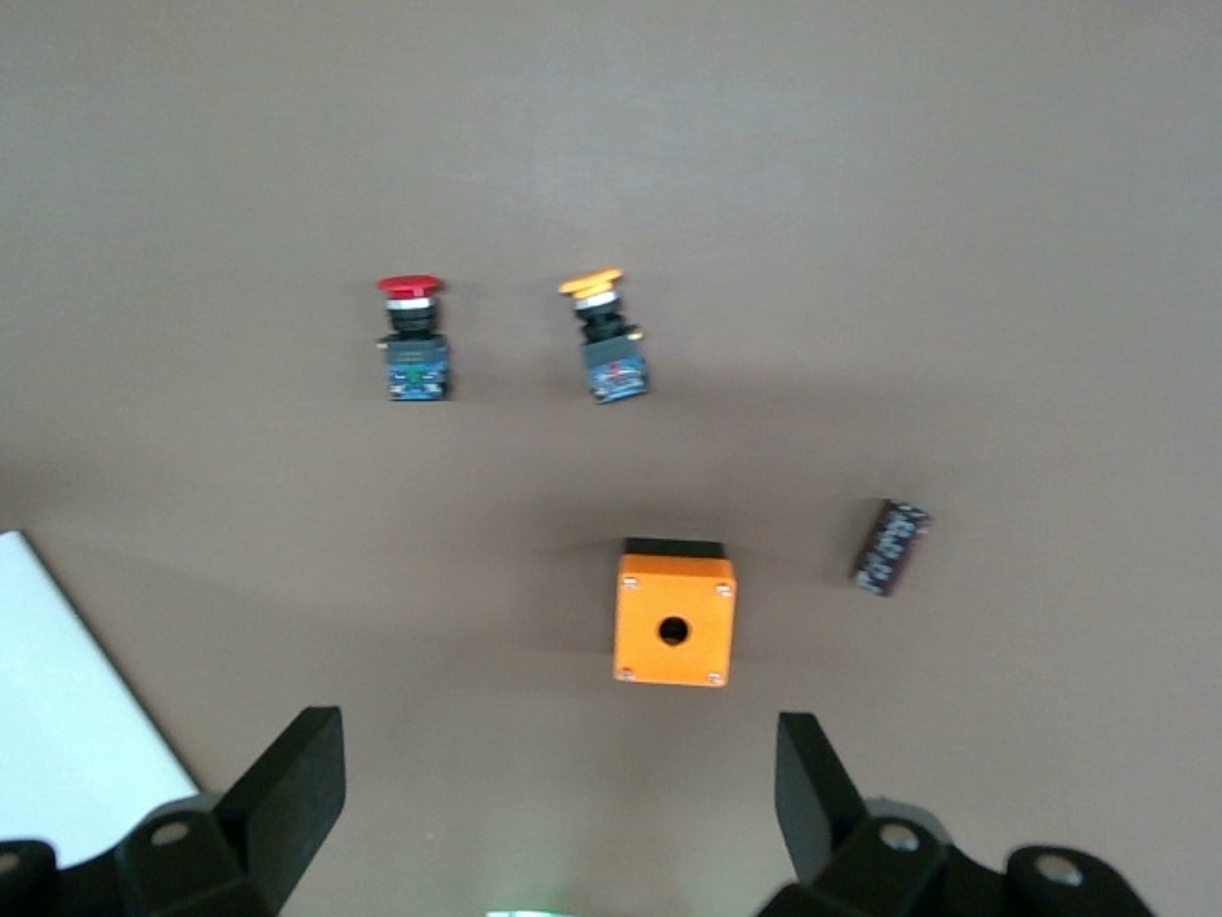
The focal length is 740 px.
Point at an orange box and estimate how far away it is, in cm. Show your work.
Location: (676, 583)
Edge pixels: (670, 682), (680, 541)
Apparent span = sqrt((680 - 670)^2 + (682 - 541)^2) = 141 px
Actual span: about 9.6 cm
Distance = focal length * actual span / apparent span = 740 * 9.6 / 141 = 50.4 cm
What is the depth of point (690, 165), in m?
0.457
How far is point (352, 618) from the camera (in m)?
0.556
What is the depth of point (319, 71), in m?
0.452
